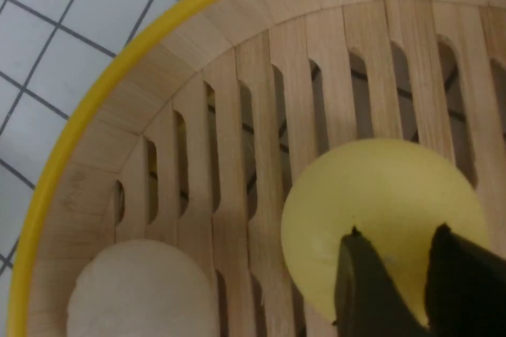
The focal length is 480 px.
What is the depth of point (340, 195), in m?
0.12
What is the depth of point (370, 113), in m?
0.17
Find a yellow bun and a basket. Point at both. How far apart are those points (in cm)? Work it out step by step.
Yellow bun: pixel (380, 186), depth ≈ 12.0 cm
Basket: pixel (300, 61), depth ≈ 18.0 cm
Difference in the image plane ≈ 4.3 cm
Depth difference = 18.0 − 12.0 = 6.0 cm
Straight-line distance = √(difference in the image plane² + depth difference²) = √(4.3² + 6.0²) = 7.4 cm
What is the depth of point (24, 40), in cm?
29.8
